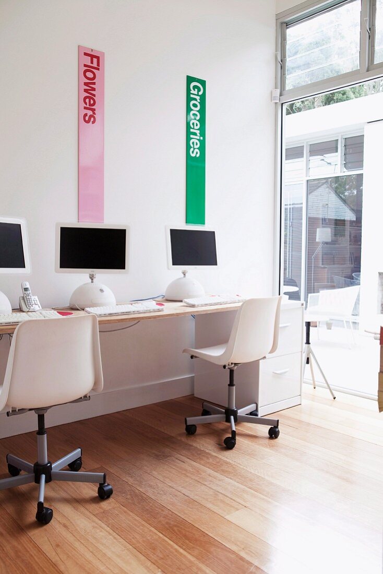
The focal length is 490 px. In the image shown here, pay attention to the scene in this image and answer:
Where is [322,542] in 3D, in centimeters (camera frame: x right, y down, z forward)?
(53, 103, 196)

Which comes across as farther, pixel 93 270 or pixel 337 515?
pixel 93 270

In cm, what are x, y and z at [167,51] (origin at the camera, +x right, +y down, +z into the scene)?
(-18, -176, 363)

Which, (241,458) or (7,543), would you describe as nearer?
(7,543)

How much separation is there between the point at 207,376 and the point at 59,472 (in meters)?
1.66

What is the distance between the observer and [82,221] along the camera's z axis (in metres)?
3.25

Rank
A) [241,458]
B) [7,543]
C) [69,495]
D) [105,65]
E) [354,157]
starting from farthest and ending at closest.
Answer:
[354,157] > [105,65] > [241,458] > [69,495] > [7,543]

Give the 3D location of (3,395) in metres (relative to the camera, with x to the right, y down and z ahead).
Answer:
(-0.79, 0.45, 2.03)

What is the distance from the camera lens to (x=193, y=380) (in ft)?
13.1

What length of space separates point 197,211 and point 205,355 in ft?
4.43

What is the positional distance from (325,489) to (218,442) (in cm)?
77

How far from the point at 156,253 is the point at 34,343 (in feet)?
5.81

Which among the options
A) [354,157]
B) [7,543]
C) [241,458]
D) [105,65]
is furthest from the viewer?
[354,157]

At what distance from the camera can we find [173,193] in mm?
3744

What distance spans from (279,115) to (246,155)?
22.4 inches

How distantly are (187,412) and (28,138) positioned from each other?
6.98ft

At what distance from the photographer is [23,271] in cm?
274

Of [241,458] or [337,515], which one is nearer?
[337,515]

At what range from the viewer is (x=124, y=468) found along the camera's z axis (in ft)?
8.54

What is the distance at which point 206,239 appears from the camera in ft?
12.1

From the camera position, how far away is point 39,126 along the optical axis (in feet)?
9.90

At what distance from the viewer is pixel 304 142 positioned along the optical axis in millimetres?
4363

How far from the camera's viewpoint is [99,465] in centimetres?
263
